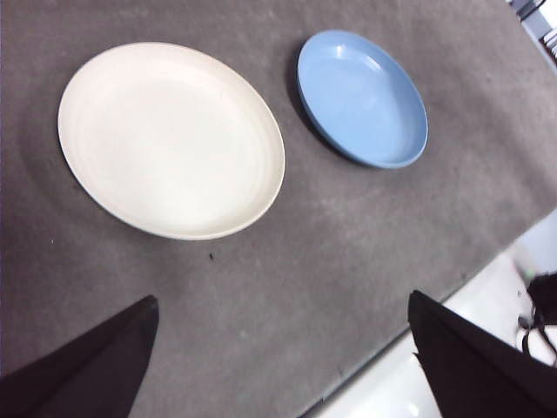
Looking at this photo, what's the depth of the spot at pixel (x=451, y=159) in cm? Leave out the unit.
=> 57.4
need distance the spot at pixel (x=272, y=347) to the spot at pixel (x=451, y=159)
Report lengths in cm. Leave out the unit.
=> 38.9
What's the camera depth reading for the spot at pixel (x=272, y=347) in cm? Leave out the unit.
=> 34.8
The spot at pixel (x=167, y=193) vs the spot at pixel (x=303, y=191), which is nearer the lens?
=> spot at pixel (x=167, y=193)
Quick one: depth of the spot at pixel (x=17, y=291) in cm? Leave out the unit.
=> 28.1
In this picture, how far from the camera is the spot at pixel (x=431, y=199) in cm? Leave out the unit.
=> 52.0
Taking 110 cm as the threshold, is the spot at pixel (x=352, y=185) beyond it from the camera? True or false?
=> false
